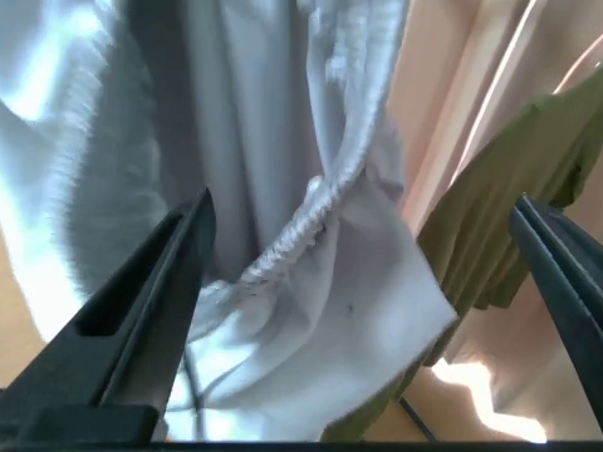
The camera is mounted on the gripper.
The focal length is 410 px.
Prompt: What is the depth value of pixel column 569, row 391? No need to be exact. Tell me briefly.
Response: Estimated at 33 inches.

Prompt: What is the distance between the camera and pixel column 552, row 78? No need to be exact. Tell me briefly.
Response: About 24 inches from the camera.

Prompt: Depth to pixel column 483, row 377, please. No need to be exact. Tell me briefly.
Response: Somewhere near 42 inches.

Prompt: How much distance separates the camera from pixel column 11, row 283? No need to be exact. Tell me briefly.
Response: 50 inches.

